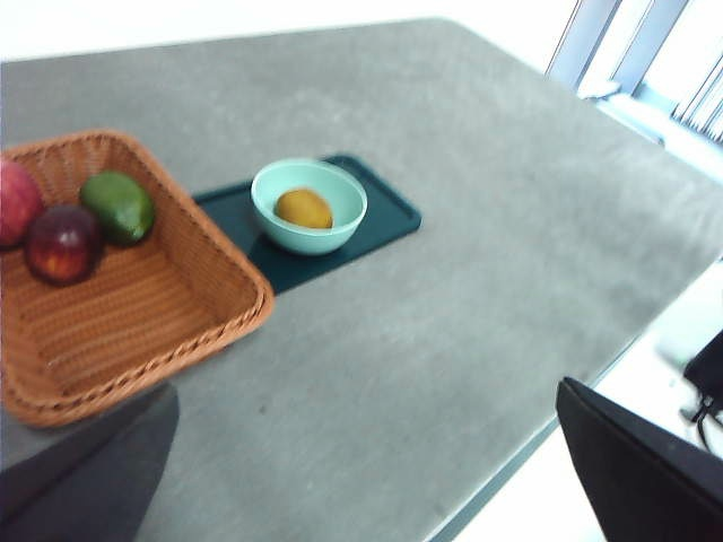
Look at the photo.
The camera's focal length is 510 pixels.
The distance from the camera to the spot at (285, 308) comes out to 50 cm.
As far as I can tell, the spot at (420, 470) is 41 cm from the camera.
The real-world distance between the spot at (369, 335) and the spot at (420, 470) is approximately 14 cm.
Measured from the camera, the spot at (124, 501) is 10 cm away.
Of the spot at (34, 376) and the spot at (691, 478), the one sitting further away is the spot at (34, 376).
